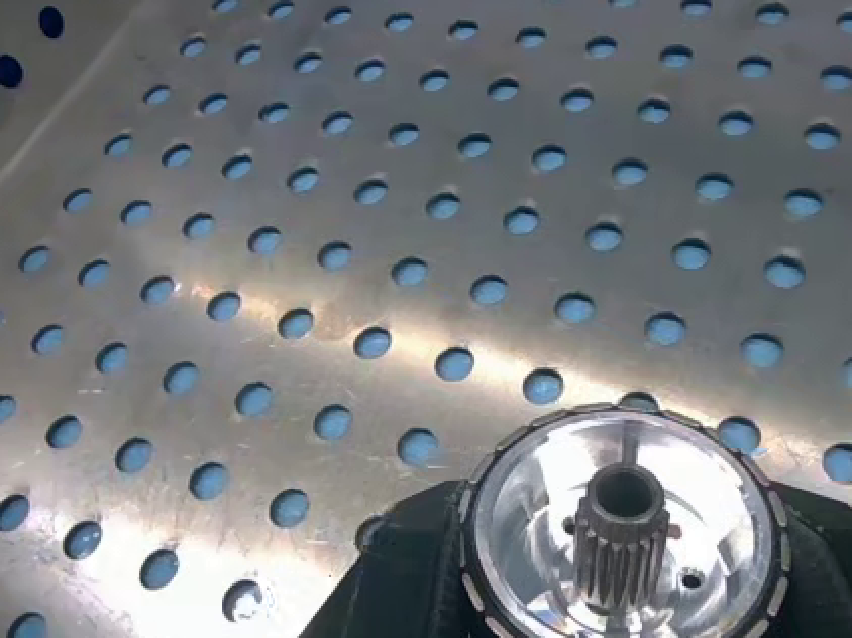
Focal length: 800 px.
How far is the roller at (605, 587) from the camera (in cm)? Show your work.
True size: about 3.3 cm
Opposite edges: (465, 587), (782, 587)
Size in pixels = 782 - 465 = 317 px
Distance from the camera = focal length * true size / size in pixels = 800 * 3.3 / 317 = 8.3 cm
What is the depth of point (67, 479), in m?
0.132
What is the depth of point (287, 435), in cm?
13.1
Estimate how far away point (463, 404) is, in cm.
13.0
